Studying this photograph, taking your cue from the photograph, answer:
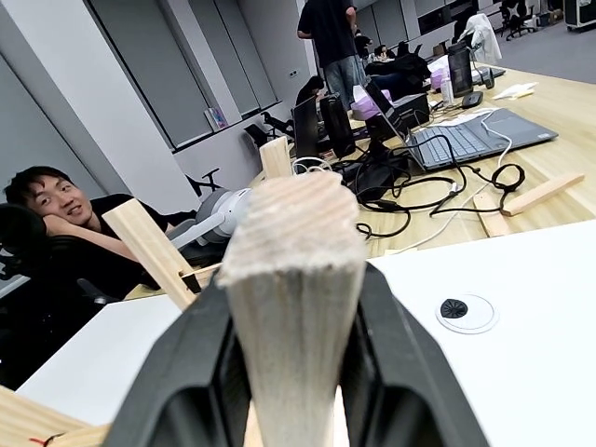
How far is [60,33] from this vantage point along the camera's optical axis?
51.02 inches

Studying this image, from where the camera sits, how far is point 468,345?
266 millimetres

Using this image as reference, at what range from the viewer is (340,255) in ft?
0.20

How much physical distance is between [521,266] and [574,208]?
5.71 inches

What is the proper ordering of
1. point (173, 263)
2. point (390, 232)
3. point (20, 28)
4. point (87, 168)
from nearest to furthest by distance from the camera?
point (173, 263), point (390, 232), point (20, 28), point (87, 168)

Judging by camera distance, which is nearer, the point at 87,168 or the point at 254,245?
the point at 254,245

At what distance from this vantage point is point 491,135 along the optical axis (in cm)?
64.3

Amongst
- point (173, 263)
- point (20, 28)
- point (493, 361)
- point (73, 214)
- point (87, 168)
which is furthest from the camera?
point (87, 168)

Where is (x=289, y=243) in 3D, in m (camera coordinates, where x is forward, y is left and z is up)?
(0.064, 0.002, -0.001)

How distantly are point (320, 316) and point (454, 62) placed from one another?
1.36 metres

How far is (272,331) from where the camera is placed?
64mm

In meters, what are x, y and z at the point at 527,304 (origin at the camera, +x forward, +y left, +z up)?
(0.277, -0.225, -0.063)

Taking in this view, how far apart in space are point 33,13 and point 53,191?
970 millimetres

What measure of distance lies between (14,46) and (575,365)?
198.0 cm

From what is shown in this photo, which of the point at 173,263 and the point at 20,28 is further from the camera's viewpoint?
the point at 20,28

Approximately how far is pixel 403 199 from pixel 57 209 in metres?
1.03

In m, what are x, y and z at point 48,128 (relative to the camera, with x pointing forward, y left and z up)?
(1.341, 1.187, 0.531)

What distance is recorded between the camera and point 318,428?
0.08m

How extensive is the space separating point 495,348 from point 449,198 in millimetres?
319

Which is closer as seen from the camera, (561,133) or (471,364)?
(471,364)

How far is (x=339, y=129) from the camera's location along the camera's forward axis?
1.01 meters

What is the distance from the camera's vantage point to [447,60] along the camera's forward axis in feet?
3.69

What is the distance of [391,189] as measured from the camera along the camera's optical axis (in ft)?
2.06
